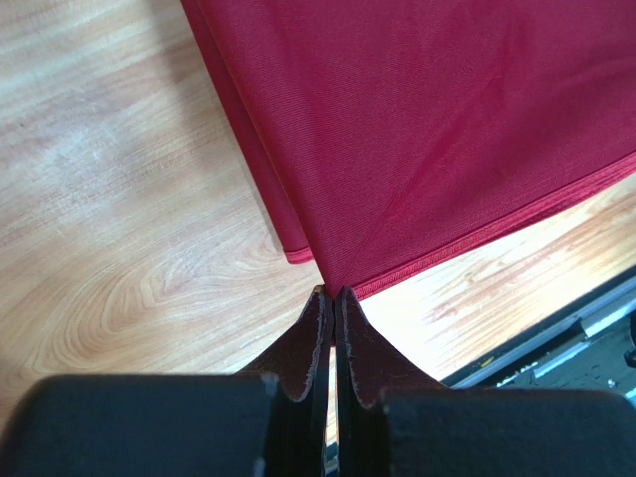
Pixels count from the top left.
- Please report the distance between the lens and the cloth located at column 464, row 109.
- Maybe 7 in.
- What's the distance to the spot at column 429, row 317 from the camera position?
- Somewhere near 11 in.
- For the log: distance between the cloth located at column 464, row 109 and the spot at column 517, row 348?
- It's about 9 in.
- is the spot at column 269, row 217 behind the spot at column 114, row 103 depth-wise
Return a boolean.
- true
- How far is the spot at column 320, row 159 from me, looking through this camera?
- I'd estimate 6 in.
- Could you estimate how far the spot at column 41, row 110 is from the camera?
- That's 7 in.
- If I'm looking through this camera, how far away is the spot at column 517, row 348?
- That's 13 in.
